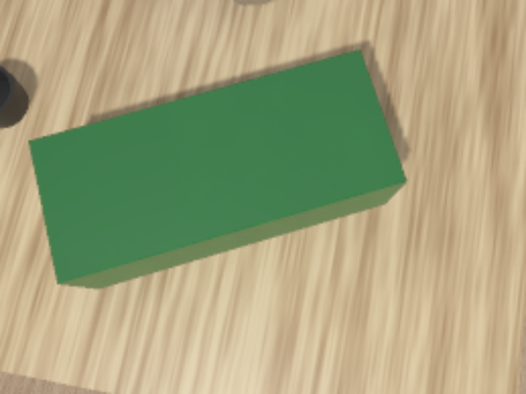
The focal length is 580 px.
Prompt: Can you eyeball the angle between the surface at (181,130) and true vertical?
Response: around 90°

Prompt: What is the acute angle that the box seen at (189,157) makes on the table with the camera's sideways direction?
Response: around 16°

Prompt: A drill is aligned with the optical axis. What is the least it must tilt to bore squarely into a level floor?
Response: around 11°

